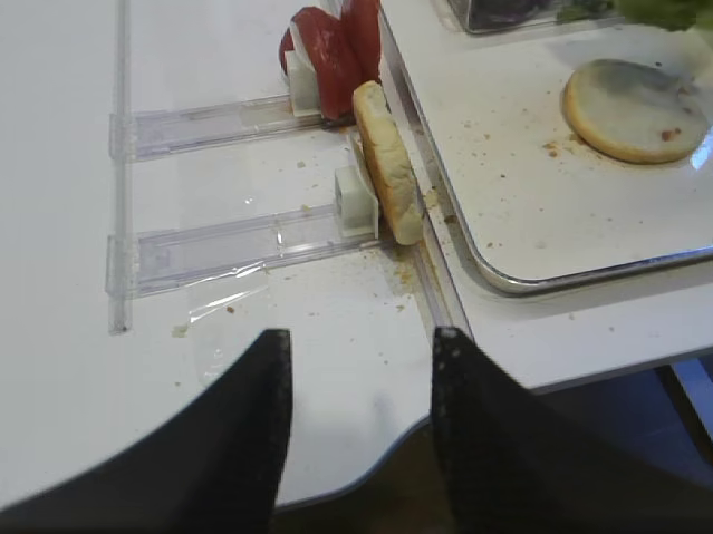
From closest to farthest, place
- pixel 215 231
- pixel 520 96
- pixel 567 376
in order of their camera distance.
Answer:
pixel 567 376 < pixel 215 231 < pixel 520 96

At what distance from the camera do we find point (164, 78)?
0.41 m

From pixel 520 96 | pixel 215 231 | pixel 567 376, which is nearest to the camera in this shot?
pixel 567 376

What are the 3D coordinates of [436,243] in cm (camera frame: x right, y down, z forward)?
(5.0, -1.5, 34.1)

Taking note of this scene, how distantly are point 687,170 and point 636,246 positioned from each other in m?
0.08

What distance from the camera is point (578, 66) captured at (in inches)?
16.47

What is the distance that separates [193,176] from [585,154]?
268mm

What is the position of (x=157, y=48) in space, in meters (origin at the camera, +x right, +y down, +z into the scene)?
(-0.156, -0.172, 0.426)

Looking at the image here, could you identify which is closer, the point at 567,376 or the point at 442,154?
the point at 567,376

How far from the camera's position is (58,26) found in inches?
17.17

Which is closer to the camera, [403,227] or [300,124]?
[403,227]

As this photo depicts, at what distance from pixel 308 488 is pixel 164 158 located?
0.771 feet

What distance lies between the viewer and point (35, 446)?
28.2cm

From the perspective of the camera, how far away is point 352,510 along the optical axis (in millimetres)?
1004

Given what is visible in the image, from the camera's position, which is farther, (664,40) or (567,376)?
(664,40)

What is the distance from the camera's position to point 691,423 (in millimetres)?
1072

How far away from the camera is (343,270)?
33.7 centimetres

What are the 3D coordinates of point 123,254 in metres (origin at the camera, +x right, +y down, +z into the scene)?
(-0.142, -0.008, 0.336)

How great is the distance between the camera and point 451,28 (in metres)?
0.43

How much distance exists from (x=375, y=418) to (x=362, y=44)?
0.23 metres

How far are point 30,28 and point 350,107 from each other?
279 millimetres

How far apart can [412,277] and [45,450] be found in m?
0.22

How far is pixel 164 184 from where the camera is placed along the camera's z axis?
0.36 meters
